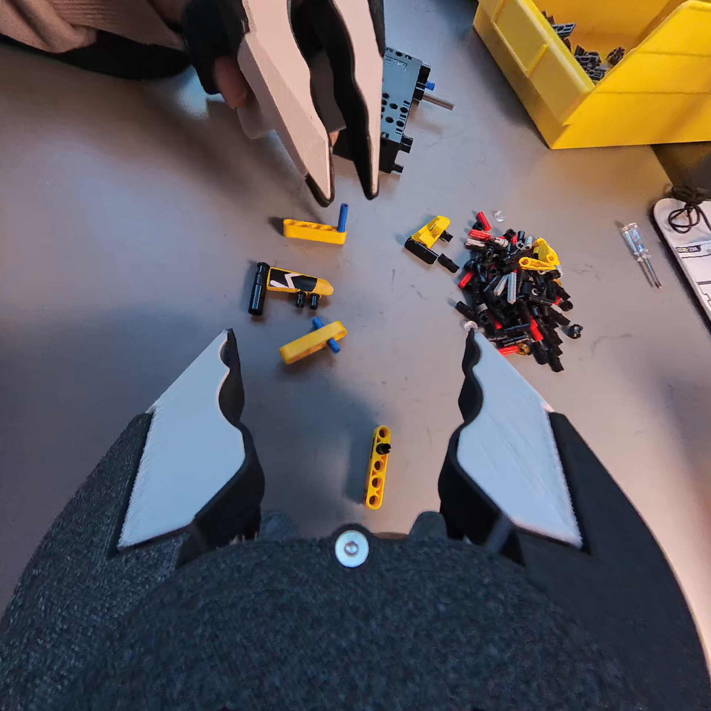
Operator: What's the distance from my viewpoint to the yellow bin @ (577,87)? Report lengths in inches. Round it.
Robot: 9 inches
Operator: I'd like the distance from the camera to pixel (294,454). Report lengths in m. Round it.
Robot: 0.15 metres
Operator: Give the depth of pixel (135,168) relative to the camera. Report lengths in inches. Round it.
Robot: 7 inches
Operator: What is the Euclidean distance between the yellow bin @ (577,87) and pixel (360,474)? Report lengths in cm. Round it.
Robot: 32 centimetres
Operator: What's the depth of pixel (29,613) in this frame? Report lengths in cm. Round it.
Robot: 5 centimetres
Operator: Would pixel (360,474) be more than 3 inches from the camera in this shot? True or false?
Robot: true
